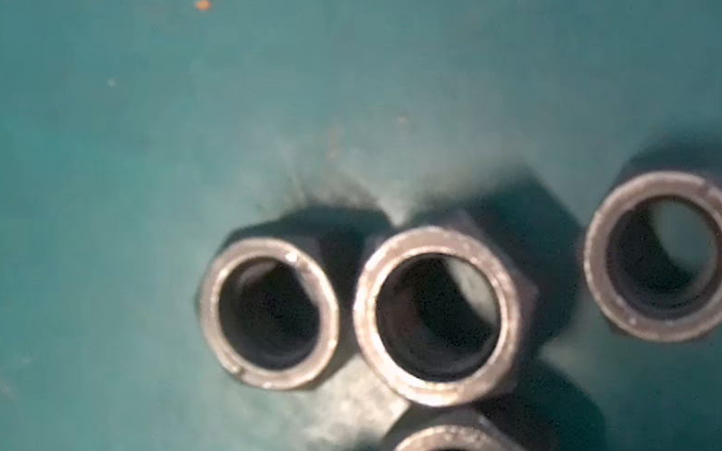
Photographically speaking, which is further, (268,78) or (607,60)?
(268,78)

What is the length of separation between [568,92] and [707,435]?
5.0 cm

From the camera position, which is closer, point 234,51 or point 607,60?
point 607,60

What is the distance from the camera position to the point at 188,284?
0.109 meters

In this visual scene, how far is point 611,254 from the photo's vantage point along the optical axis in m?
0.074

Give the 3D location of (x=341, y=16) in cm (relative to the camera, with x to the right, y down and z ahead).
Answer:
(-0.1, -2.7, 9.4)

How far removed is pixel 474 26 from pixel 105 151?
6.0cm

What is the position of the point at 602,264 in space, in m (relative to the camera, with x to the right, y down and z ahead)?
(0.030, 0.004, 0.073)

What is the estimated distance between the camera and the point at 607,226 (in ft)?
0.237

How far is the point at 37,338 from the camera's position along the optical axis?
0.121m

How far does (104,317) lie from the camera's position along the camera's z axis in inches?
4.54

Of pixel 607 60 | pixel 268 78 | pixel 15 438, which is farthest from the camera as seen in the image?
pixel 15 438

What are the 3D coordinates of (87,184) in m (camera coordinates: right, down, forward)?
(-0.039, -0.005, 0.114)

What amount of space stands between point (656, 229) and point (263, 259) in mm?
54

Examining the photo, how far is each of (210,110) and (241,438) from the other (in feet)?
0.158

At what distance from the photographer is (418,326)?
0.090m

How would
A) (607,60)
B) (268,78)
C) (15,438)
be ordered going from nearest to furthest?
(607,60), (268,78), (15,438)

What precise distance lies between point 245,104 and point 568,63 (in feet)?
0.157

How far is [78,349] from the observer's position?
11.8 cm

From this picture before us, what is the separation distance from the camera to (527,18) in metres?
0.084

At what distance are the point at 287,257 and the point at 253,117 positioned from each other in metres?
0.023

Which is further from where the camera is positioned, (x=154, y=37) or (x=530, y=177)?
(x=154, y=37)

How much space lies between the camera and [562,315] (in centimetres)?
8.5
